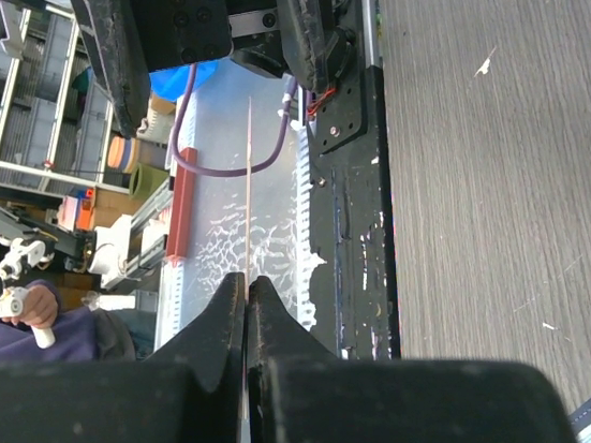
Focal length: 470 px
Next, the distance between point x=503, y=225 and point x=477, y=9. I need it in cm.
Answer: 17.6
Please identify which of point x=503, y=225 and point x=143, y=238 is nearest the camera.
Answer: point x=503, y=225
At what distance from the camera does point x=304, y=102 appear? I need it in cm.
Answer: 56.0
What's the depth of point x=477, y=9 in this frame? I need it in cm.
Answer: 37.2
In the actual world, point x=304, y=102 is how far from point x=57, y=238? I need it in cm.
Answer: 75.8
